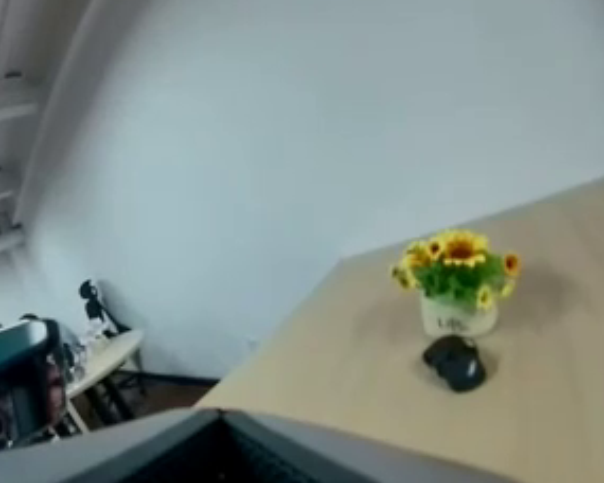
**Question:** the depth at the surface at (155, 303) (m)? No need to be exact.
**Answer:** 2.2 metres

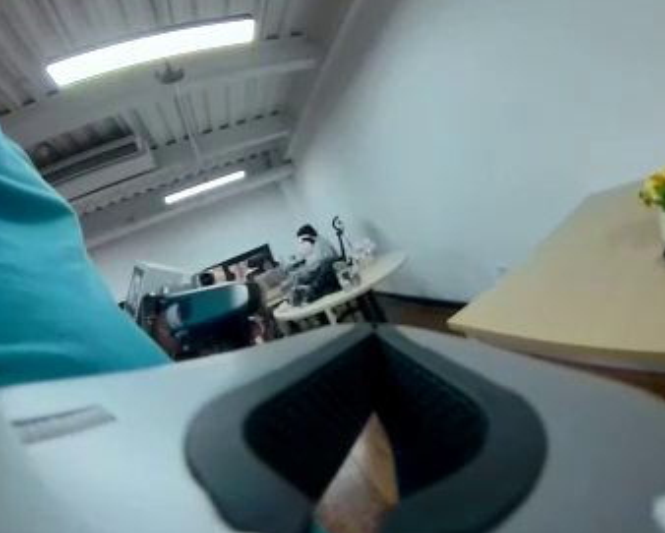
**Question:** the depth at the surface at (534, 238) (m)? No need to be exact.
**Answer:** 1.5 metres

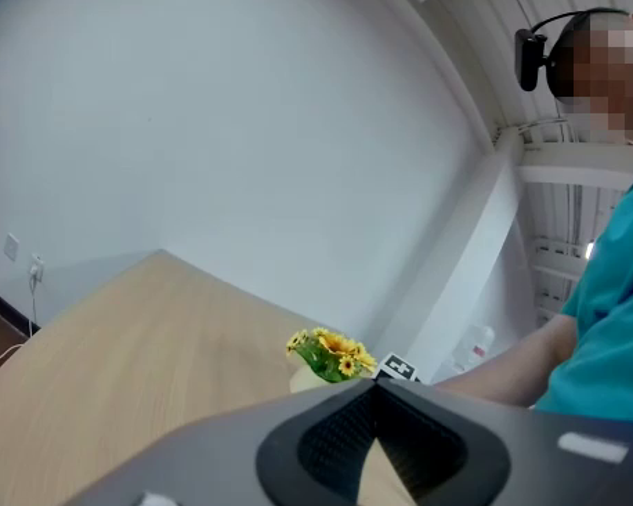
**Question:** the depth at the surface at (433, 300) (m)? No need to be exact.
**Answer:** 1.1 metres

